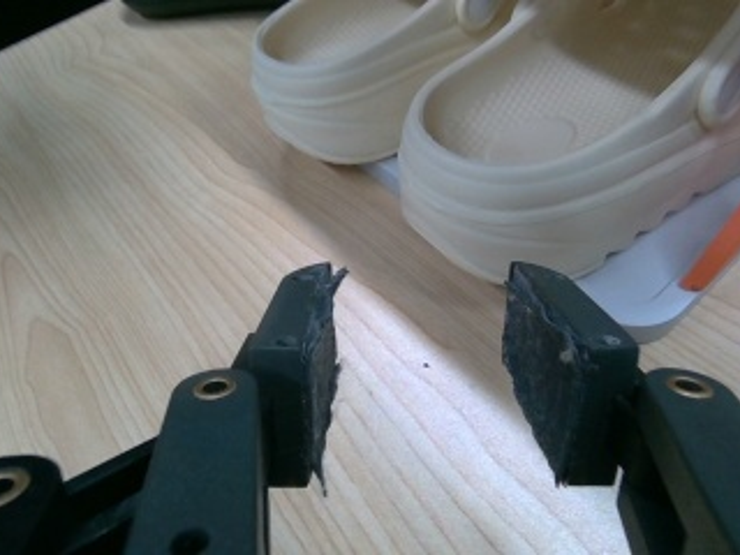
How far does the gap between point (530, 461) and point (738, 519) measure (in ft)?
0.393

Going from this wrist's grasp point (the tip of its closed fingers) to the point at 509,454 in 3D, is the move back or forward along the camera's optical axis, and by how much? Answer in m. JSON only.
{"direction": "forward", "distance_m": 0.052}

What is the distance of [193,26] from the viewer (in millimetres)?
395

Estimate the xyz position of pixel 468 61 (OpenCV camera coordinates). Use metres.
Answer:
(0.037, -0.082, 0.189)

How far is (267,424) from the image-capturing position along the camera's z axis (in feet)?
0.245

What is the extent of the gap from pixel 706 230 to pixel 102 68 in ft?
1.334

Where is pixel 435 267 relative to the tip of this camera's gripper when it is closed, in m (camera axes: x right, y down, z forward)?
(0.017, -0.013, 0.103)

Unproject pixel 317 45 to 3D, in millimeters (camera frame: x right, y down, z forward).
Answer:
(-26, -117, 252)

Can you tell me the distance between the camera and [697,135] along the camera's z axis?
165mm

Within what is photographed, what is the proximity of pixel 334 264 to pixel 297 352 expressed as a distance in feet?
0.500

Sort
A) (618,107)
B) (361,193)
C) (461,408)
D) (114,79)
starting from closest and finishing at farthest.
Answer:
(461,408)
(618,107)
(361,193)
(114,79)

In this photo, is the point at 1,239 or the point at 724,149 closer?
the point at 724,149

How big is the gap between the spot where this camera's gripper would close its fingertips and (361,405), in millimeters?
83

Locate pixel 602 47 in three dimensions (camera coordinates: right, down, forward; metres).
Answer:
(0.103, -0.102, 0.220)

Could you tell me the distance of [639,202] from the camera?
16.7 centimetres

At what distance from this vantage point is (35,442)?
7.85 inches

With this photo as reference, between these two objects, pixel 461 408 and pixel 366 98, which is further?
pixel 366 98

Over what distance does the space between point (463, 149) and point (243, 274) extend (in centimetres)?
11.3

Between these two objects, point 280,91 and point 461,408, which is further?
point 280,91

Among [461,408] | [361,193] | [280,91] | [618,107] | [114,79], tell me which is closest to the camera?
[461,408]

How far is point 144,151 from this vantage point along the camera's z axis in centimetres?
30.5

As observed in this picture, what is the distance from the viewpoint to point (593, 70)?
211 millimetres

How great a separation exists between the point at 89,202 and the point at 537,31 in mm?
248

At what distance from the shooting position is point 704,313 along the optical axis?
182 mm

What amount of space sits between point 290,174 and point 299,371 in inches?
8.20

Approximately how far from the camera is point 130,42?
39.7 cm

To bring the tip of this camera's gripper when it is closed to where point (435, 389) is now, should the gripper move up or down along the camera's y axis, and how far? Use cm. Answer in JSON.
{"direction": "down", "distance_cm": 3.2}
